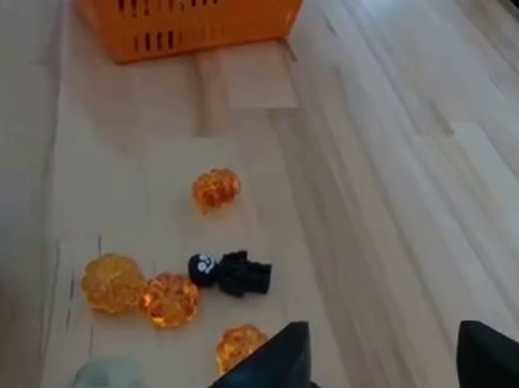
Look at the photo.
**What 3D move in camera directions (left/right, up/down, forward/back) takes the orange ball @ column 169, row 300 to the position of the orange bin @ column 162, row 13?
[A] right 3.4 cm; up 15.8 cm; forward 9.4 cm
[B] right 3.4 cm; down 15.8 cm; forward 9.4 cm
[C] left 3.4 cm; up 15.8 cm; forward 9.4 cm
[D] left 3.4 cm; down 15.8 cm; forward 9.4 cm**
C

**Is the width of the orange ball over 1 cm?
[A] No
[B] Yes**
B

